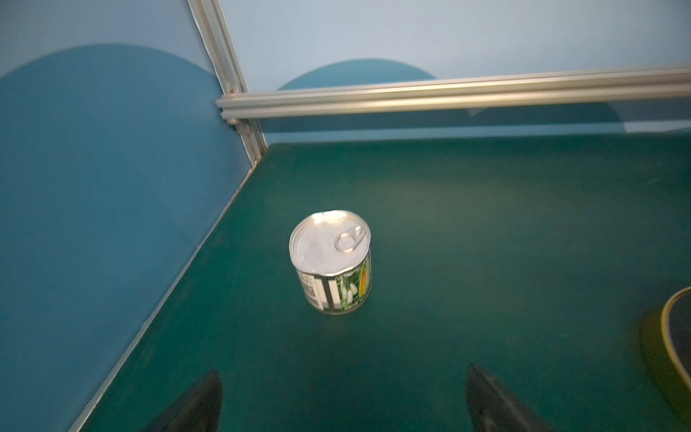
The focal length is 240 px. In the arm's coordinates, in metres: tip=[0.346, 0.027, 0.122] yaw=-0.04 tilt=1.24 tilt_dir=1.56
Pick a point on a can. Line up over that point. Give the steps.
Can: at (330, 261)
Spot straight below the gripper: (352, 431)
Gap right in the image ≈ -0.010 m
Gap up in the image ≈ 0.093 m
Image right, in the arm's axes = (cos(yaw), sin(yaw)) = (cos(-0.04), sin(-0.04)) = (0.999, -0.040)
Image up, in the arm's axes = (-sin(yaw), cos(yaw)) = (0.040, 0.999)
Move = gap right × image right + gap up × image up = -0.010 × (0.999, -0.040) + 0.093 × (0.040, 0.999) = (-0.006, 0.093) m
Goal = tip + move = (0.346, 0.027) + (-0.006, 0.093) = (0.340, 0.120) m
Distance to move = √((-0.006)² + 0.093²) = 0.093 m
Lined up already (within 0.02 m)? 0.093 ≥ 0.02, so no
